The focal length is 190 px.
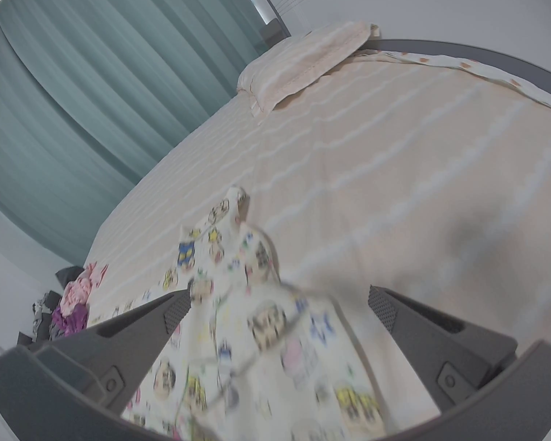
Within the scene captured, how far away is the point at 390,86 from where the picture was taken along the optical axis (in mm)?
264

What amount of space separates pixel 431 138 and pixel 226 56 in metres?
1.402

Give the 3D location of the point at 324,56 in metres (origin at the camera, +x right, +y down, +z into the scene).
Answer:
(0.136, -0.438, 0.389)

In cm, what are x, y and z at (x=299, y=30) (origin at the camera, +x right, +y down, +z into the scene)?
(11.5, -86.0, 60.3)

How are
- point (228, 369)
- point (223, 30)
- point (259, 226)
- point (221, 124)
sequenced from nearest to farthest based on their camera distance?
point (228, 369) → point (259, 226) → point (221, 124) → point (223, 30)

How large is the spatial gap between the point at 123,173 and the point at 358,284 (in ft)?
5.815

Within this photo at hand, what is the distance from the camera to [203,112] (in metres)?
1.189

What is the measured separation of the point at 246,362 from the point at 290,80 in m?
0.575

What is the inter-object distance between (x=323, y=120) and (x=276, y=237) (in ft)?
0.770

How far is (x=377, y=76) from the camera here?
0.299 m

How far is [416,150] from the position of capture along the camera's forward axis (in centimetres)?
18.3

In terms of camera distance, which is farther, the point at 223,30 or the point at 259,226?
the point at 223,30

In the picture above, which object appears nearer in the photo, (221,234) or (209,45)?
(221,234)

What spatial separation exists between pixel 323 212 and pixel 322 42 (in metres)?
0.502

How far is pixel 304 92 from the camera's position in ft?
1.385

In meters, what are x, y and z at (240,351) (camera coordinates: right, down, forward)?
(-0.032, 0.123, 0.157)

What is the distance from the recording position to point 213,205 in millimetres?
349

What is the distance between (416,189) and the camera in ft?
0.533

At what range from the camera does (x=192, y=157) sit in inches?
25.23

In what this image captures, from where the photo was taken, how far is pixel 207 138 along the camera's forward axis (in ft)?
2.197

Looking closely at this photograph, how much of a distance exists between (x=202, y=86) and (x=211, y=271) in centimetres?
135.9

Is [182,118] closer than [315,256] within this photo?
No

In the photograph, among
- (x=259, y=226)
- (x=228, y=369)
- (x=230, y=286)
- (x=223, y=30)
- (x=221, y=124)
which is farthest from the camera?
(x=223, y=30)
